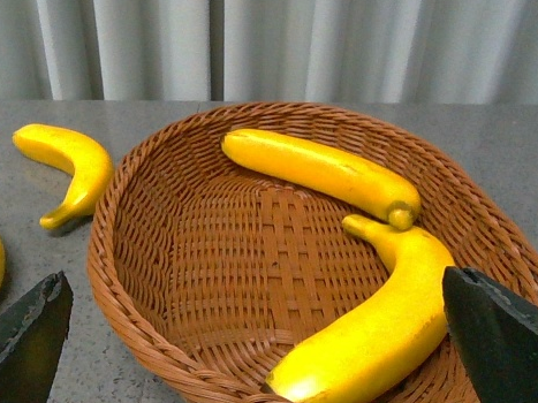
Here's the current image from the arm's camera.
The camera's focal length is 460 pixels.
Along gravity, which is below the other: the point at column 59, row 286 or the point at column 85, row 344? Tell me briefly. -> The point at column 85, row 344 is lower.
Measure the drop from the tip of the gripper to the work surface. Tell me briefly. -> I'd estimate 15.6 cm.
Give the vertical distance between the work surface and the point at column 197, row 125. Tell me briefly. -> Its height is 6.1 cm.
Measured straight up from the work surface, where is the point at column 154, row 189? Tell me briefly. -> Its height is 4.0 cm.
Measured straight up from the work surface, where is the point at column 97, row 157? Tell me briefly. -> Its height is 3.6 cm.
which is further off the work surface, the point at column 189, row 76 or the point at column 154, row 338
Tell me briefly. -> It's the point at column 154, row 338.
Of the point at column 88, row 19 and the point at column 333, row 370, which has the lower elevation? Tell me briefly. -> It's the point at column 333, row 370.
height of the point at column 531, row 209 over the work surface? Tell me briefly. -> It's 0.0 cm up.
